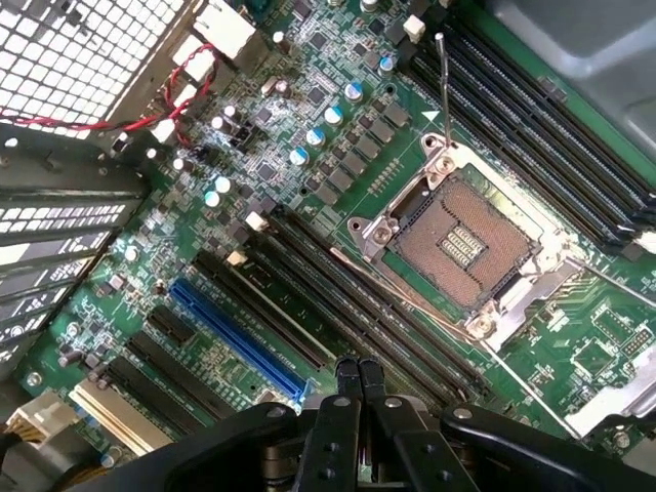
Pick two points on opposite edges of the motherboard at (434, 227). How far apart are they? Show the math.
True size ≈ 26.8 cm
Endpoints: (121, 232), (649, 225)
Size in the image = sqrt((649 - 121)^2 + (232 - 225)^2) = 528 px
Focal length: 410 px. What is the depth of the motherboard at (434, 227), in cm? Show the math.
Distance = focal length * true size / size in the image = 410 * 26.8 / 528 = 20.8 cm
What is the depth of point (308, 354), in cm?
21.2
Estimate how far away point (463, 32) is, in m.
0.192
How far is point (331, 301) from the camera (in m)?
0.212
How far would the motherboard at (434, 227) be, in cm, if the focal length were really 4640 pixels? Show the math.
Distance = focal length * true size / size in the image = 4640 * 26.8 / 528 = 235.5 cm
